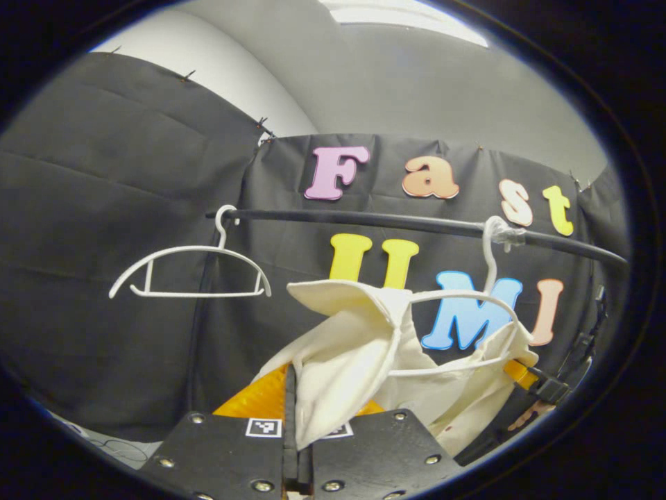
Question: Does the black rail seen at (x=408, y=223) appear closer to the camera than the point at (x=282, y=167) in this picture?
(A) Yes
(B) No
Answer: A

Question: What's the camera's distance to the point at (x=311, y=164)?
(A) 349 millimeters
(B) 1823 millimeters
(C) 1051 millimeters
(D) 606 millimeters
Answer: C

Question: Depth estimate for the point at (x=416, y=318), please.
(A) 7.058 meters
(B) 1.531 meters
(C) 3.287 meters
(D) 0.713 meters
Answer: D

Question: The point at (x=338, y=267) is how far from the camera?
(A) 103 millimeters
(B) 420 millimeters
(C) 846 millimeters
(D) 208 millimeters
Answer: C

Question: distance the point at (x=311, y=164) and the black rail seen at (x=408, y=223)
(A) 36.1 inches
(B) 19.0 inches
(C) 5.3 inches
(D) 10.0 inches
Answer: A

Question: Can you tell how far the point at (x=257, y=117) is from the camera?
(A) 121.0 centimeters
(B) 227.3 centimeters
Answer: A

